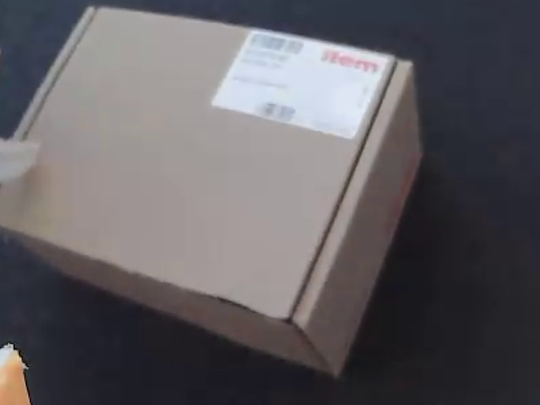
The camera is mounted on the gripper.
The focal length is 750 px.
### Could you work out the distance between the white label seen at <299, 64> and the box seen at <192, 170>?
6.8 cm

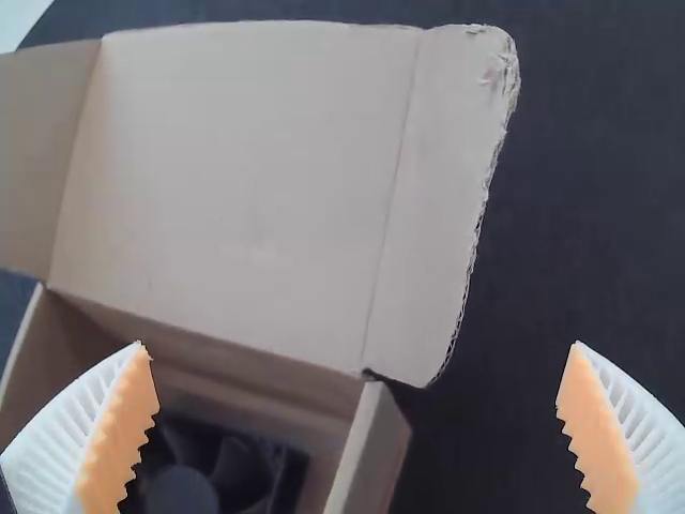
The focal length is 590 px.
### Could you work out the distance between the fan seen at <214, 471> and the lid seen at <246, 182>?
13.7 cm

